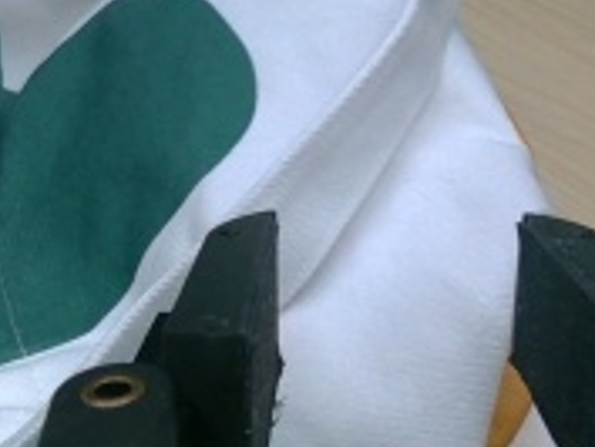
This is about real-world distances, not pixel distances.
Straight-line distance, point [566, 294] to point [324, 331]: 80 mm.
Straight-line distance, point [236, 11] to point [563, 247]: 150 mm.
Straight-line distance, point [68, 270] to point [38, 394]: 37 mm.
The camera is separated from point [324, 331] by 157 mm.
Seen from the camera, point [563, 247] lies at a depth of 89 mm.
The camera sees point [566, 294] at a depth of 83 mm.
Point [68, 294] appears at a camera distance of 209 mm.
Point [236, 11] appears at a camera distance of 215 mm.
